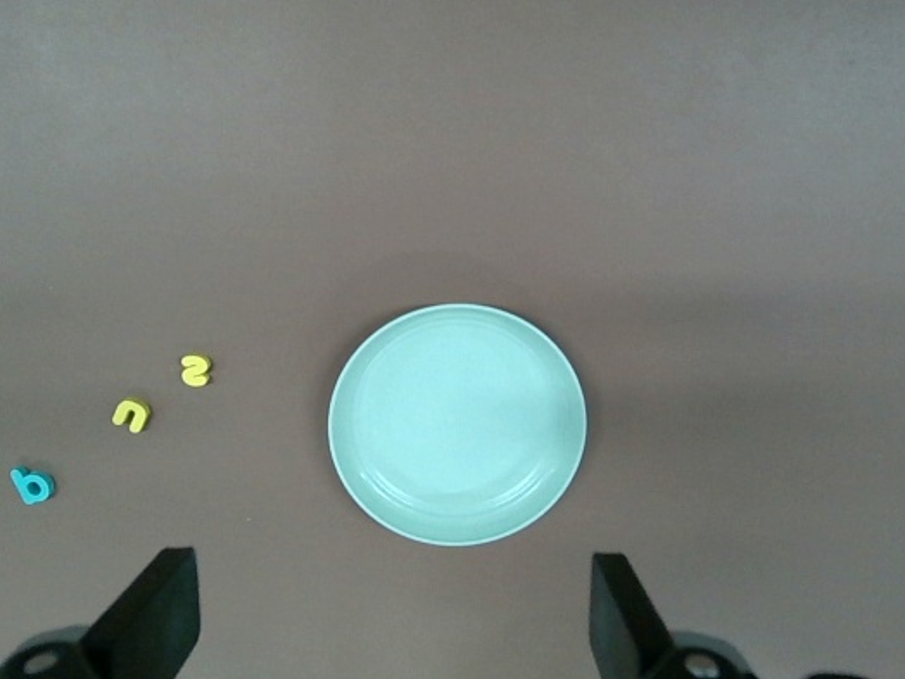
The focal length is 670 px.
How much do the fingers need to go left or right to get in line with the green plate at (x=455, y=424) (millimetres)?
22 millimeters right

fingertips to the green plate at (x=455, y=424), forward component along the gripper's pointing direction only (millimetres)?
363 millimeters

